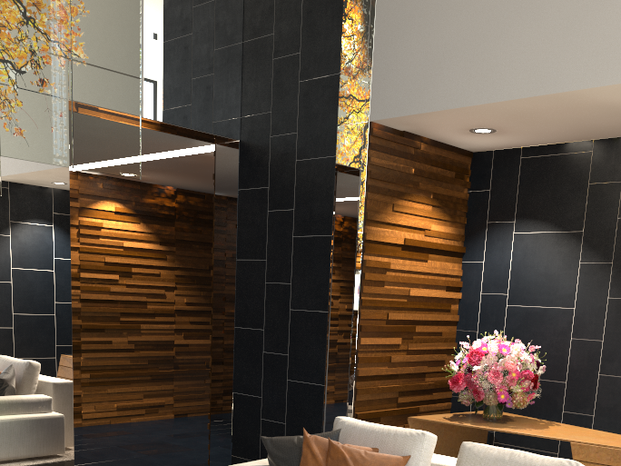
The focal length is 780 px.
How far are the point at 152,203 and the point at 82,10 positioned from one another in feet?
16.4

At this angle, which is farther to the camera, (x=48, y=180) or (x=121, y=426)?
(x=121, y=426)

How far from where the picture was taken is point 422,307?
6.35m

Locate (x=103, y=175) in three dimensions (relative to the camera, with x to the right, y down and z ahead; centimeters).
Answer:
(-230, -59, 926)

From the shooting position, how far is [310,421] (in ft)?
19.8

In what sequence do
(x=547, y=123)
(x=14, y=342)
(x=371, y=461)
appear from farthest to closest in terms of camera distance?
(x=547, y=123)
(x=14, y=342)
(x=371, y=461)

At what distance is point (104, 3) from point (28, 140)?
3.05ft

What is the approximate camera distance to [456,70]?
5.45m

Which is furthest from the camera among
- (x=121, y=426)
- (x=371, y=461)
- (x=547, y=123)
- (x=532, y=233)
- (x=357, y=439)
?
(x=121, y=426)

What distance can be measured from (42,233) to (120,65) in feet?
4.26

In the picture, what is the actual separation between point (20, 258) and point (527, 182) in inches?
150

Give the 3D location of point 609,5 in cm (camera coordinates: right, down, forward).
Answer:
(163, -118, 479)

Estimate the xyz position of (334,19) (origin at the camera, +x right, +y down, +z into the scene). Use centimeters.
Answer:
(17, -144, 623)

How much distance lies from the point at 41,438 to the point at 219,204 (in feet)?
8.35

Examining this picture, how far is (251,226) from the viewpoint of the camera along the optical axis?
6.69m

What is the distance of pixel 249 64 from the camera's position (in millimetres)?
6843

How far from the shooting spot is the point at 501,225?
258 inches

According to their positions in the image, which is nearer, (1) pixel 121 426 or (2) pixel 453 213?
(2) pixel 453 213

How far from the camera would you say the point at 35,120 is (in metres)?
4.57

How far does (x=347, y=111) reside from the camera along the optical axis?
6068 mm

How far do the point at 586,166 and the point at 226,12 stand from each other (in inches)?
118

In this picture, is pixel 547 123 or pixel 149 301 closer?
pixel 547 123

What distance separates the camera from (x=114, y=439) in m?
8.15
